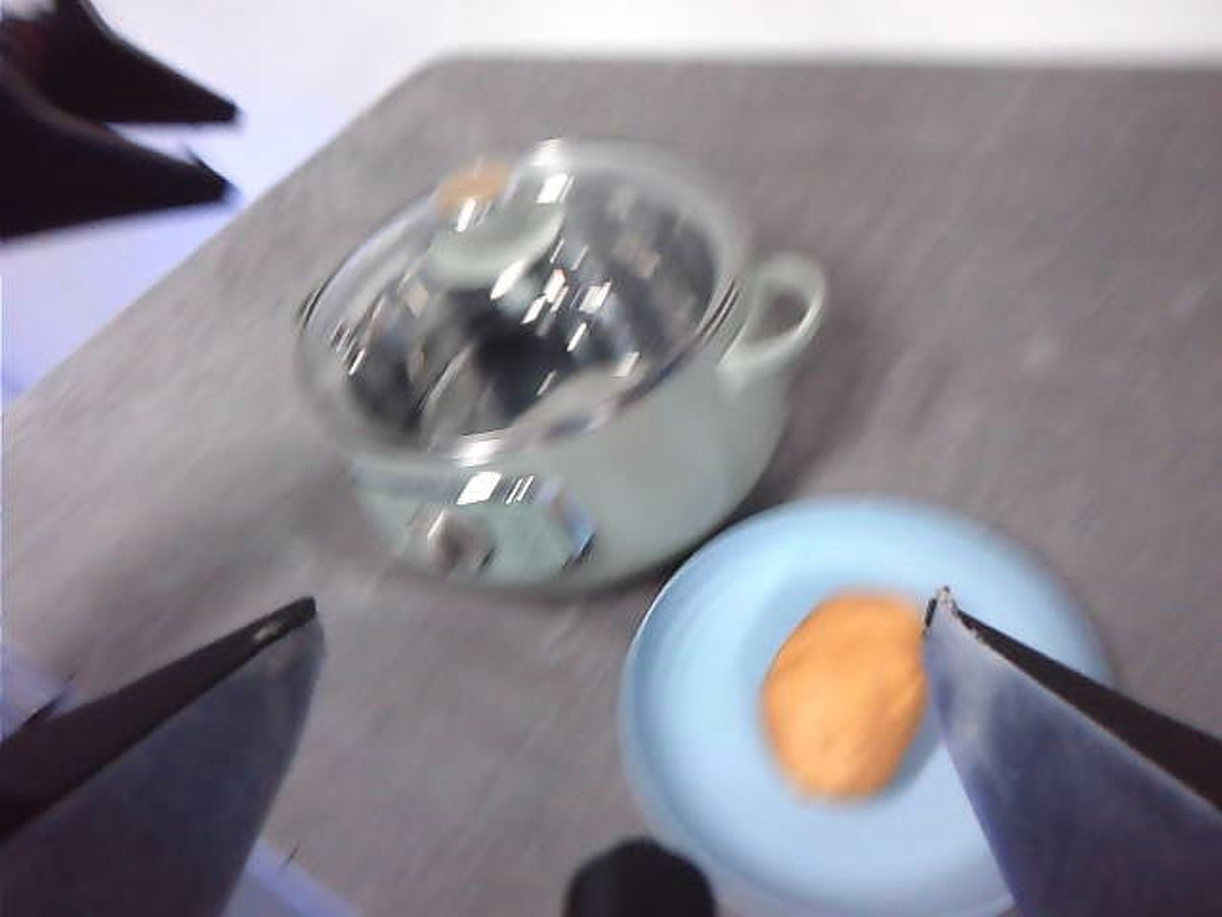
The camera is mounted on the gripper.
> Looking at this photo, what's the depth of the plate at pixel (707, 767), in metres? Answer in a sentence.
Measured from the camera, the plate at pixel (707, 767) is 0.384 m away.
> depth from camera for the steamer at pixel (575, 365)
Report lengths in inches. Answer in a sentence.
Looking through the camera, the steamer at pixel (575, 365) is about 21.4 in away.
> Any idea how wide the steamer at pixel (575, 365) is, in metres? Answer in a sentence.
To fit around the steamer at pixel (575, 365), the fingers should spread 0.226 m.
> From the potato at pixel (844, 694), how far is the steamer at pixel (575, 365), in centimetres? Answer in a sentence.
The estimated distance from the steamer at pixel (575, 365) to the potato at pixel (844, 694) is 28.1 cm.
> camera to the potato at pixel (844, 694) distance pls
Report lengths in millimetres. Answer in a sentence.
The potato at pixel (844, 694) is at a depth of 337 mm.
